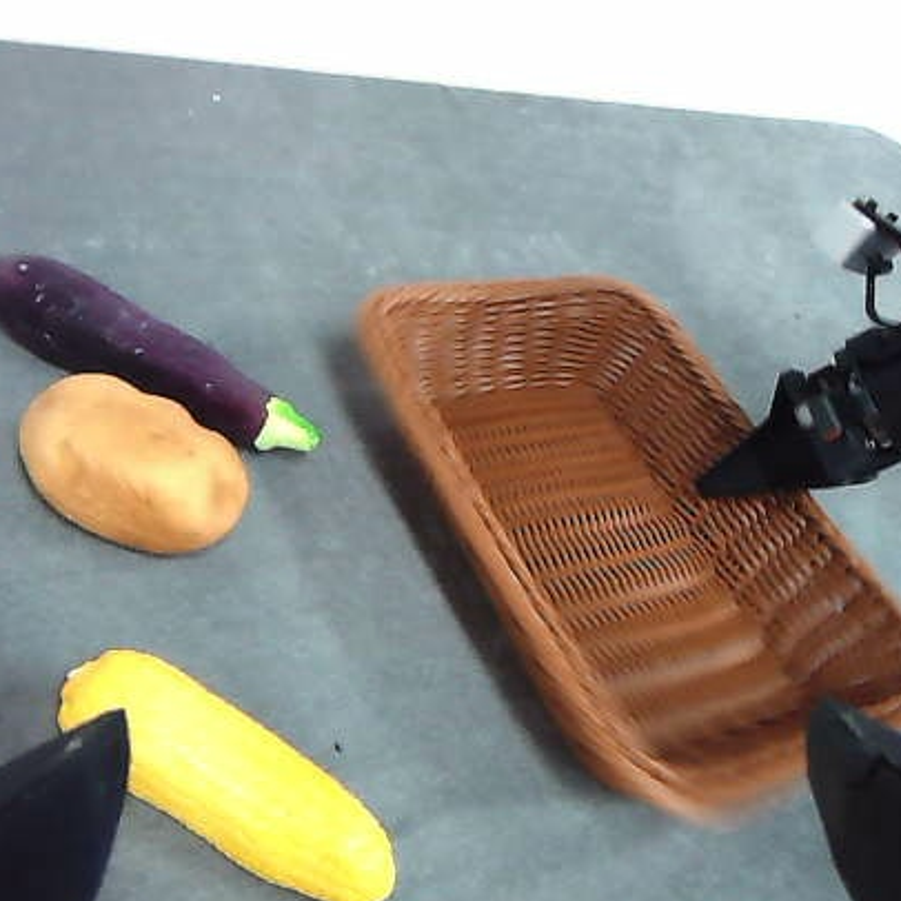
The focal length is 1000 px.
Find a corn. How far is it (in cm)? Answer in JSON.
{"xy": [205, 764], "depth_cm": 34.5}
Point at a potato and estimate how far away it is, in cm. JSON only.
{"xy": [116, 456], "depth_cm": 39.9}
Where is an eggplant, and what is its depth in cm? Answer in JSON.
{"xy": [52, 309], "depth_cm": 46.8}
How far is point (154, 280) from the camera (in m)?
0.556
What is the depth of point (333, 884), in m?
0.348
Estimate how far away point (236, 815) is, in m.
0.344
